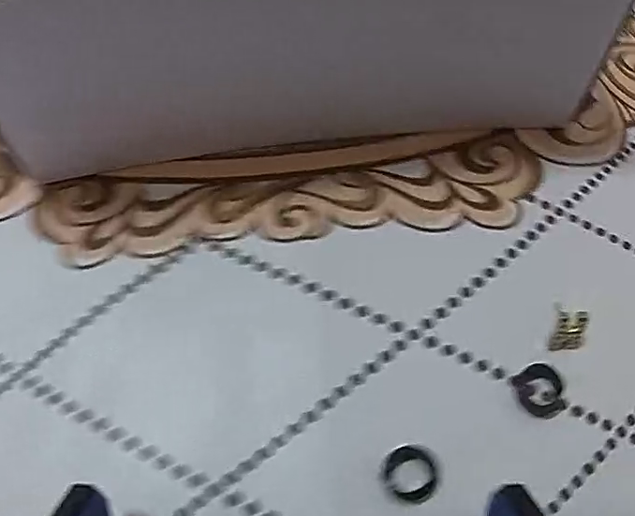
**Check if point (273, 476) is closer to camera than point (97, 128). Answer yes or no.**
Yes.

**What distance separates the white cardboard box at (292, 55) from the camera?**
~0.137 m.

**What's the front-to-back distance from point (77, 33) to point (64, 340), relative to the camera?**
~0.024 m.

